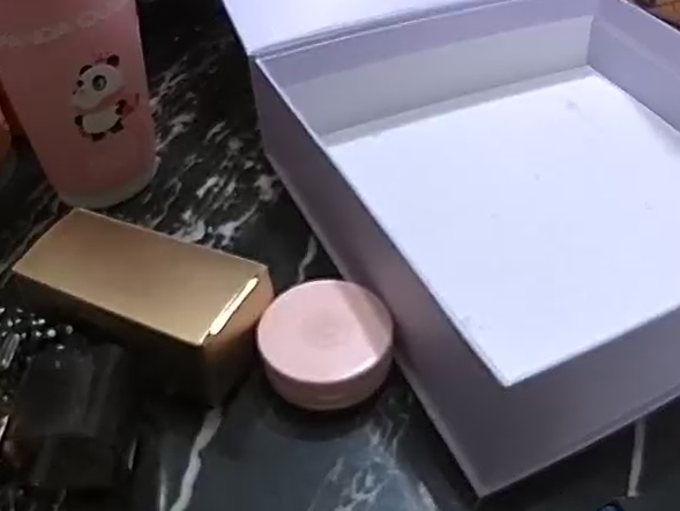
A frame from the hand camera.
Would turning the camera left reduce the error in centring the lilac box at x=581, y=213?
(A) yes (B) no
B
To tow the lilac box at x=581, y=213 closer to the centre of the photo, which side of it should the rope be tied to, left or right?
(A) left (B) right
A
